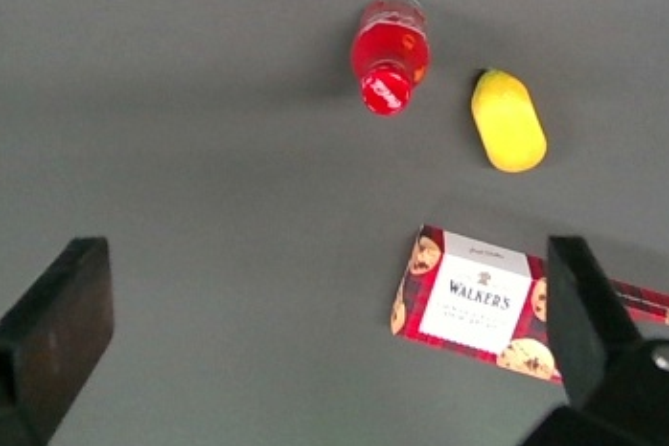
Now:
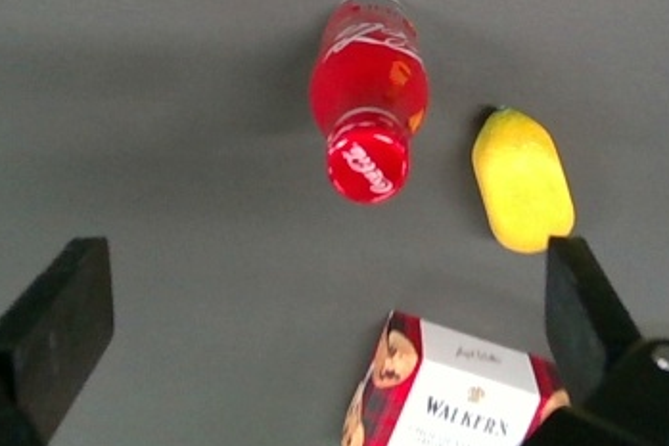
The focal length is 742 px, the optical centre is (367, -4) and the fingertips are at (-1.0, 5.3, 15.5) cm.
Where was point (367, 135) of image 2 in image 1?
[385, 74]
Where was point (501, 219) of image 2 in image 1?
[493, 147]
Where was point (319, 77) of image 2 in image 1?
[356, 47]
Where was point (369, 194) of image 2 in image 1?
[388, 109]
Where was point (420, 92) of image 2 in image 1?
[422, 54]
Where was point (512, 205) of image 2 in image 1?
[501, 137]
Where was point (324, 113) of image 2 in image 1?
[359, 67]
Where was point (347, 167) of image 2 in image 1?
[374, 94]
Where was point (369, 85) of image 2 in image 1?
[387, 49]
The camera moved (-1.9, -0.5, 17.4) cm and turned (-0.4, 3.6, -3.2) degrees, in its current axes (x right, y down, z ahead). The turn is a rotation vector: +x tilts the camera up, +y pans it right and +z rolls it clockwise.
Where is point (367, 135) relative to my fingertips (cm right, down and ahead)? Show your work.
Same point in image 1: (385, 74)
Lens distortion: small
With the camera's turn undone = (385, 74) rotated by (0.4, -3.6, 3.2) degrees = (334, 68)
Shift in y = 68 − 135 = -67 px
Pixels from centre = 68 − (-4) = 72 px
Depth = (focal length × move down − pixels from centre × move ahead) ÷ shift = (742 × (-0.5) − 72 × 17.4) ÷ (-67) = (-371 − 1252.8) ÷ (-67) = -1623.8 ÷ (-67) = 24.2 cm
Right of the camera = (x − centre x) × depth ÷ focal length = (367 − 367) × 24.2 ÷ 742 = 0.0 cm
Down from the camera = (y − centre y) × depth ÷ focal length = (135 − (-4)) × 24.2 ÷ 742 = 4.5 cm
Offset = (right, down, depth) − fingertips = (0.0, 4.5, 24.2) − (-1.0, 5.3, 15.5) = (1.0, -0.8, 8.7) cm
Between the fingers? no
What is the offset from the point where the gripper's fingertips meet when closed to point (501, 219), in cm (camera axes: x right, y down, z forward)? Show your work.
Same point in image 1: (493, 147)
Lens distortion: small
With the camera's turn undone = (493, 147) rotated by (0.4, -3.6, 3.2) degrees = (437, 146)
Shift in y = 146 − 219 = -73 px
Pixels from centre = 146 − (-4) = 150 px
Depth = (focal length × move down − pixels from centre × move ahead) ÷ shift = (742 × (-0.5) − 150 × 17.4) ÷ (-73) = (-371 − 2610) ÷ (-73) = -2981 ÷ (-73) = 40.8 cm
Right of the camera = (x − centre x) × depth ÷ focal length = (501 − 367) × 40.8 ÷ 742 = 7.4 cm
Down from the camera = (y − centre y) × depth ÷ focal length = (219 − (-4)) × 40.8 ÷ 742 = 12.3 cm
Offset = (right, down, depth) − fingertips = (7.4, 12.3, 40.8) − (-1.0, 5.3, 15.5) = (8.4, 7.0, 25.3) cm
Between the fingers? no
